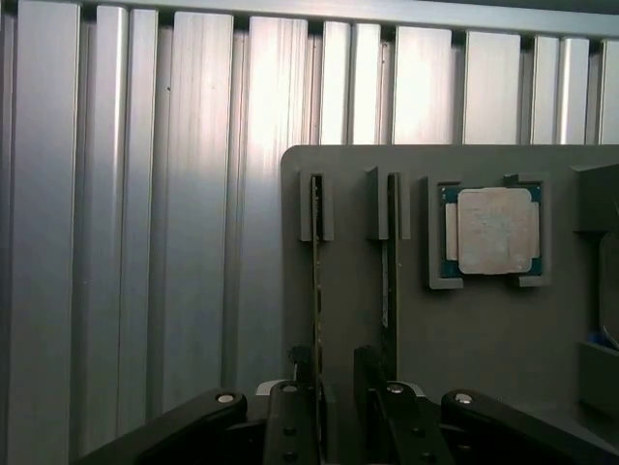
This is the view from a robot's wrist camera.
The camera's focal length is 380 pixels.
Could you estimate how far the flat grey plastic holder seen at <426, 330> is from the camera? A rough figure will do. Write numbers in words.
Twenty centimetres
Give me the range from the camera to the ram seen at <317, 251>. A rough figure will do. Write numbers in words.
Eighteen centimetres
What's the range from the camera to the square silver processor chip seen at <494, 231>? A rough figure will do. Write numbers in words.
Nineteen centimetres
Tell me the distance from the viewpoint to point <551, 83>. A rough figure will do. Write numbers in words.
Twenty-one centimetres
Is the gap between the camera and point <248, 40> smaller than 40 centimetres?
Yep
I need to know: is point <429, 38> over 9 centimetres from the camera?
Yep
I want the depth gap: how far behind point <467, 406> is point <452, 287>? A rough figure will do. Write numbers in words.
Ten centimetres
